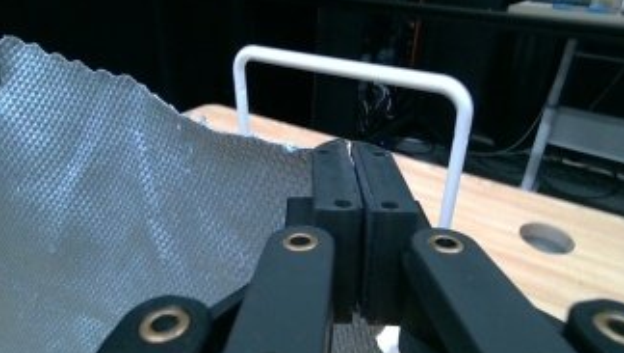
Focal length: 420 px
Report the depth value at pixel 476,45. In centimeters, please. 152.0 cm
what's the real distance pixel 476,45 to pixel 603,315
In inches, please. 64.9 in
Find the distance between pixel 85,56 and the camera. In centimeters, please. 118.6 cm
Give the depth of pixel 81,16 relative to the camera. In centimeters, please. 114.6 cm
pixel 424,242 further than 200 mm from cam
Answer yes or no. no
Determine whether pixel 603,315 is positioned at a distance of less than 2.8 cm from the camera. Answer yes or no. no
